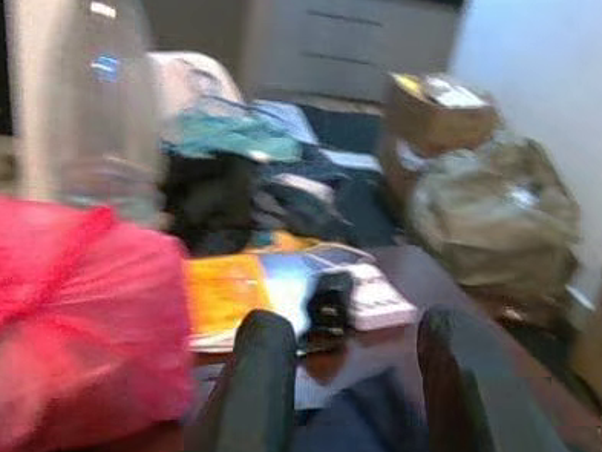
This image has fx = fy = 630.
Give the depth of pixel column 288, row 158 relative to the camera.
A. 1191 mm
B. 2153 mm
A. 1191 mm
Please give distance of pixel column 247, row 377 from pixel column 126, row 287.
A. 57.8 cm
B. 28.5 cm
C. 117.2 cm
B. 28.5 cm
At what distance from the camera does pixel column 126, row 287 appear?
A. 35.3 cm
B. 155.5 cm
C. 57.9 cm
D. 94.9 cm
A. 35.3 cm
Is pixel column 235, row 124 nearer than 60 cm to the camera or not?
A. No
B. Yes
A. No
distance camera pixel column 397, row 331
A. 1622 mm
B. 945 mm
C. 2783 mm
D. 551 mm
D. 551 mm
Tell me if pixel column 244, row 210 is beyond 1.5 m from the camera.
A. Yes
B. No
B. No
